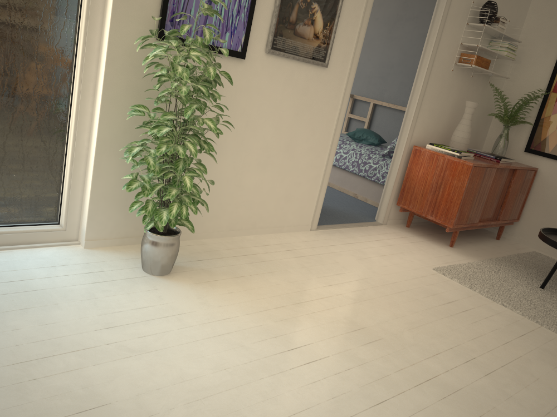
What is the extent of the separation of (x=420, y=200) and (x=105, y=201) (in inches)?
101

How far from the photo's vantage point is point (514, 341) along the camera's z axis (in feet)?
8.62

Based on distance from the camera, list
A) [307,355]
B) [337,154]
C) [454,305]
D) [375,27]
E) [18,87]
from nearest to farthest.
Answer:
[307,355], [18,87], [454,305], [337,154], [375,27]

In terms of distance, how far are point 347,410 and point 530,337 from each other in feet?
4.81

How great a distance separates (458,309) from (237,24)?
6.70 ft

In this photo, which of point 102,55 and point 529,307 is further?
point 529,307

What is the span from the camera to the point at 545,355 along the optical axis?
8.33ft

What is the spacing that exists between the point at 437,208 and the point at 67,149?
9.17 ft

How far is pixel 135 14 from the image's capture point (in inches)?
91.6

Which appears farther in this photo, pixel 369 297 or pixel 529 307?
pixel 529 307

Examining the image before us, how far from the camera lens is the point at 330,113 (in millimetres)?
3403

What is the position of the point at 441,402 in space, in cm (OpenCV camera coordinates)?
(64, 76, 194)

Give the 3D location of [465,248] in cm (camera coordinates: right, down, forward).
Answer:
(156, 34, 414)

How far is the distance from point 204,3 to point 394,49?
157 inches

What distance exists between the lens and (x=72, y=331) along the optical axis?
1863mm

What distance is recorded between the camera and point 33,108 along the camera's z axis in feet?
7.53

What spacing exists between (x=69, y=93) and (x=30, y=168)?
41cm

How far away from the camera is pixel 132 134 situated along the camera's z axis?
2.53 m

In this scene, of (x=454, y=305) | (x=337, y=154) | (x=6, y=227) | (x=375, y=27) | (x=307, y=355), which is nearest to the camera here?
(x=307, y=355)

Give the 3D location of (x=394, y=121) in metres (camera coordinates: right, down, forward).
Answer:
(1.36, -1.02, 5.77)

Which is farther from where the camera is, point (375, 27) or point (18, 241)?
point (375, 27)

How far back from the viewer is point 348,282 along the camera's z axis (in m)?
2.91

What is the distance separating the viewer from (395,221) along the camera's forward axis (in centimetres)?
441
